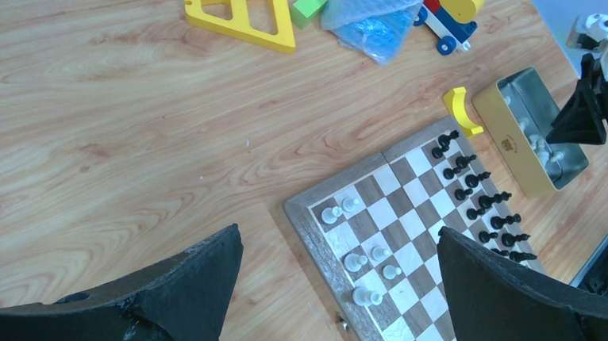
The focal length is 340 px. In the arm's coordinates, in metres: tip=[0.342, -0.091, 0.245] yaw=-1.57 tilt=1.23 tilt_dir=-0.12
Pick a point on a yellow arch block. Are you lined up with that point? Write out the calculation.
Yellow arch block: pixel (234, 27)
Spot straight below the gripper: (262, 274)
Error right in the image ≈ -0.061 m
Error up in the image ≈ 0.280 m
Image right, in the arm's axes = (cos(yaw), sin(yaw)) = (cos(-1.57), sin(-1.57)) = (0.001, -1.000)
Image up, in the arm's axes = (-sin(yaw), cos(yaw)) = (1.000, 0.001)
Move = error right × image right + error up × image up = -0.061 × (0.001, -1.000) + 0.280 × (1.000, 0.001) = (0.280, 0.061) m
Target = tip + move = (0.342, -0.091) + (0.280, 0.061) = (0.622, -0.030) m
Length of the move = √(0.280² + 0.061²) = 0.287 m
Lined up (within 0.02 m)? 0.287 ≥ 0.02, so no
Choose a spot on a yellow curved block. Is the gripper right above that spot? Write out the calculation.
Yellow curved block: pixel (454, 97)
Spot straight below the gripper: (262, 274)
Error right in the image ≈ 0.257 m
Error up in the image ≈ 0.270 m
Image right, in the arm's axes = (cos(yaw), sin(yaw)) = (cos(-1.57), sin(-1.57)) = (0.001, -1.000)
Image up, in the arm's axes = (-sin(yaw), cos(yaw)) = (1.000, 0.001)
Move = error right × image right + error up × image up = 0.257 × (0.001, -1.000) + 0.270 × (1.000, 0.001) = (0.270, -0.257) m
Target = tip + move = (0.342, -0.091) + (0.270, -0.257) = (0.612, -0.348) m
Length of the move = √(0.270² + (-0.257)²) = 0.373 m
Lined up (within 0.02 m)? 0.373 ≥ 0.02, so no
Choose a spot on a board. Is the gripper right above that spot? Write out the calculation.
Board: pixel (409, 205)
Spot straight below the gripper: (262, 274)
Error right in the image ≈ 0.168 m
Error up in the image ≈ 0.089 m
Image right, in the arm's axes = (cos(yaw), sin(yaw)) = (cos(-1.57), sin(-1.57)) = (0.001, -1.000)
Image up, in the arm's axes = (-sin(yaw), cos(yaw)) = (1.000, 0.001)
Move = error right × image right + error up × image up = 0.168 × (0.001, -1.000) + 0.089 × (1.000, 0.001) = (0.089, -0.168) m
Target = tip + move = (0.342, -0.091) + (0.089, -0.168) = (0.431, -0.259) m
Length of the move = √(0.089² + (-0.168)²) = 0.190 m
Lined up (within 0.02 m)? 0.190 ≥ 0.02, so no
